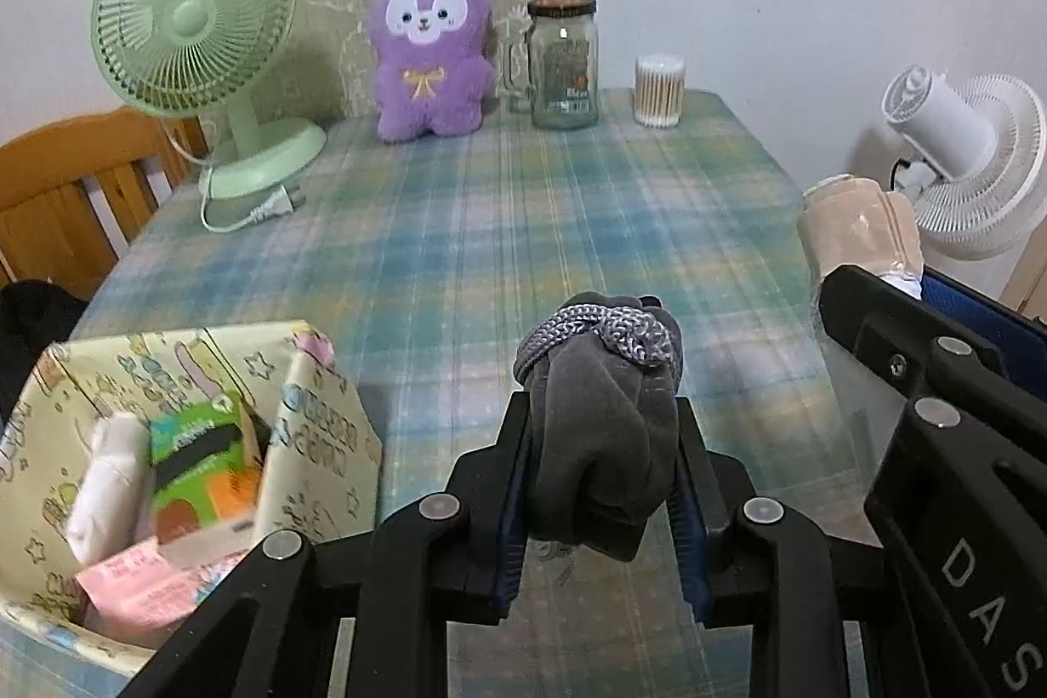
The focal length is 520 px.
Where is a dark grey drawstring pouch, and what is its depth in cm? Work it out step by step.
Location: (600, 369)
Endpoints: (529, 421), (677, 431)
Span in the image = √((677 - 529)² + (431 - 421)²) = 148 px
Real span ≈ 2.8 cm
Distance = focal length · real span / span in the image = 520 · 2.8 / 148 = 9.8 cm
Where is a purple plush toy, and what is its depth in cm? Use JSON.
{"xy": [430, 22], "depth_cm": 48.8}
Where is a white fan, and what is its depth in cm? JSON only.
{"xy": [983, 184], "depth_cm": 54.4}
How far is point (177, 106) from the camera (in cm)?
36.5
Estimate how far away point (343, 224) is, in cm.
42.2
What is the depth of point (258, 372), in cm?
19.7
